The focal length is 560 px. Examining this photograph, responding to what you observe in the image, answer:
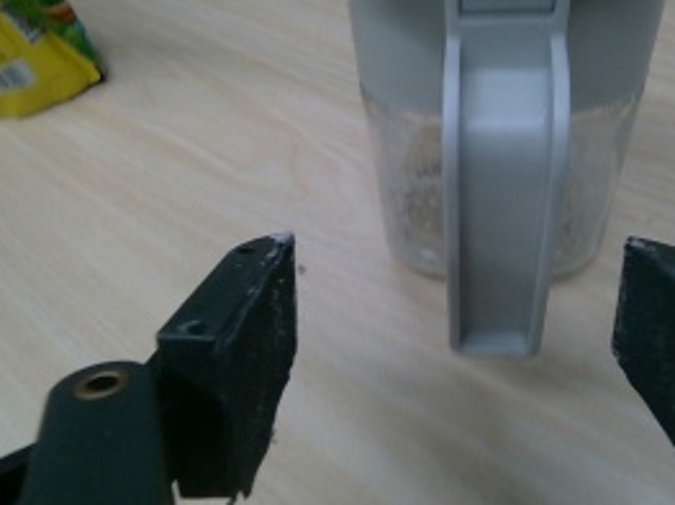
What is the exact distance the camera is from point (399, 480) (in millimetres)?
144

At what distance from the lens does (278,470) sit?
5.97 inches

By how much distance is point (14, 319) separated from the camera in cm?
20.2

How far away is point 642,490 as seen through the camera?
0.13m

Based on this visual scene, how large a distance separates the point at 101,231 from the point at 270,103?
0.09 m

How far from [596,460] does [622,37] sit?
0.10 meters

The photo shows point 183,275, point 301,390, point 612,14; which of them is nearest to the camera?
point 612,14

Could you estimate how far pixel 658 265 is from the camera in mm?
82

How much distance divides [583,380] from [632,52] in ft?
0.29

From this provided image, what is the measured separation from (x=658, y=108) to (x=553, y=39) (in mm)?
146

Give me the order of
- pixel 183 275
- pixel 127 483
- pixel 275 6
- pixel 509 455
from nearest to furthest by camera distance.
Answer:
pixel 127 483, pixel 509 455, pixel 183 275, pixel 275 6

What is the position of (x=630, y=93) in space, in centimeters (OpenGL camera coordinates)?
(7.0, 3.8, -12.4)

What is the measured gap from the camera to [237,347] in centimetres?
7.4

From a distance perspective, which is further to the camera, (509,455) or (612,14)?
(509,455)

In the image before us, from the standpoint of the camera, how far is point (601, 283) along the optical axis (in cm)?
16.8

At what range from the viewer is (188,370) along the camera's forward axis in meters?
0.07

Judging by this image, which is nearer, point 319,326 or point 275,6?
point 319,326

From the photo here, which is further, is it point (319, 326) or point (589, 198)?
point (319, 326)

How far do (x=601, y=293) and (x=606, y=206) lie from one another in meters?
0.03

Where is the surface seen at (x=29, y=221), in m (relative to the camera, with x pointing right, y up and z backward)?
(-0.119, 0.012, -0.233)

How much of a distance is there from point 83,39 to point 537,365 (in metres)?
0.26

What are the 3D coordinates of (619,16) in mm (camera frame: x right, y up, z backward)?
(58, 49, -107)

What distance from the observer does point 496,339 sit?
0.13m
